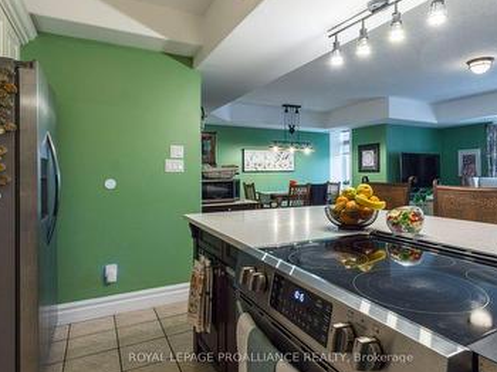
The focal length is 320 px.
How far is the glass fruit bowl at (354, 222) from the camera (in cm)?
155.7
